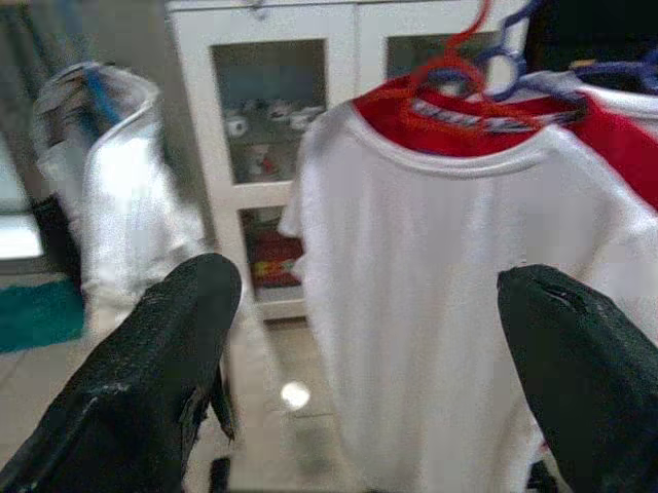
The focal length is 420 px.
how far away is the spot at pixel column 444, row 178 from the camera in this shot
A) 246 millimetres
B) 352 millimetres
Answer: B) 352 millimetres
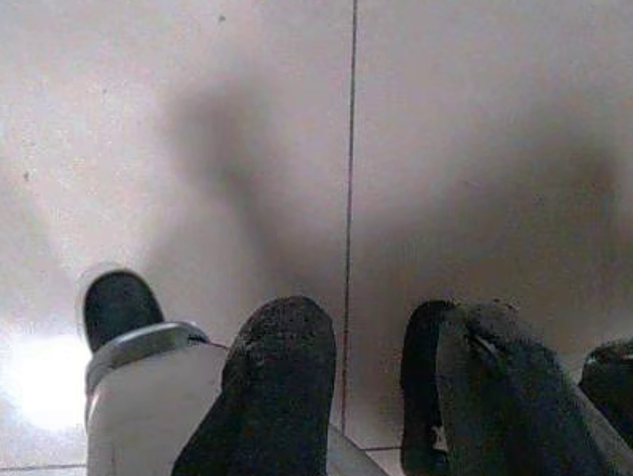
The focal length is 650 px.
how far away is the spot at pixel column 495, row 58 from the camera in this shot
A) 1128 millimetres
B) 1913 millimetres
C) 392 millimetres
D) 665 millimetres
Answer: D) 665 millimetres
